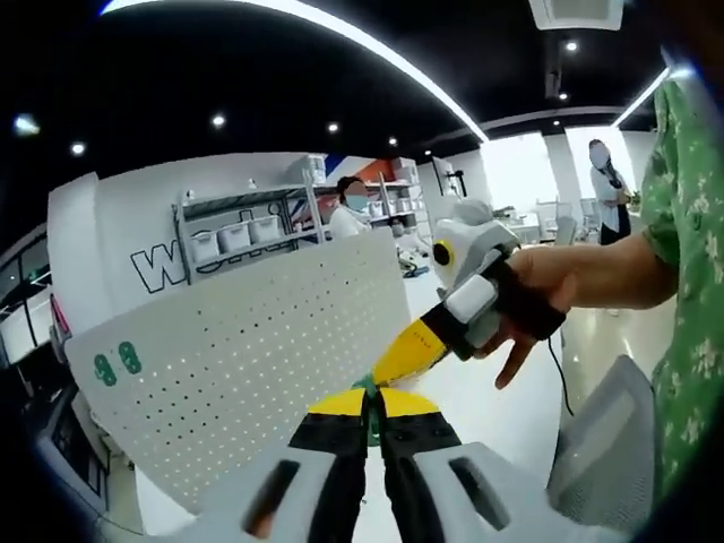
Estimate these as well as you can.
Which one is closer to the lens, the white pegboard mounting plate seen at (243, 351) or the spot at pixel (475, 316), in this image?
spot at pixel (475, 316)
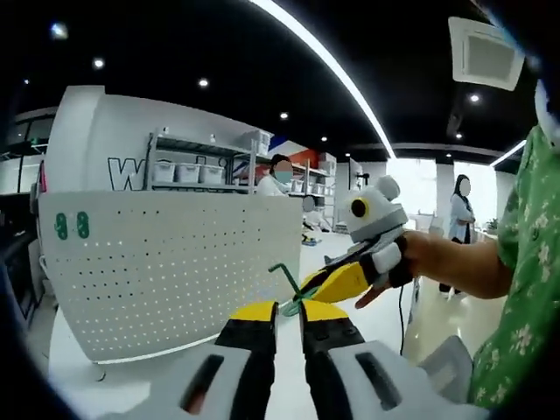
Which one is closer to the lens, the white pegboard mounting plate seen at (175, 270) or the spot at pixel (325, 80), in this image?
white pegboard mounting plate seen at (175, 270)
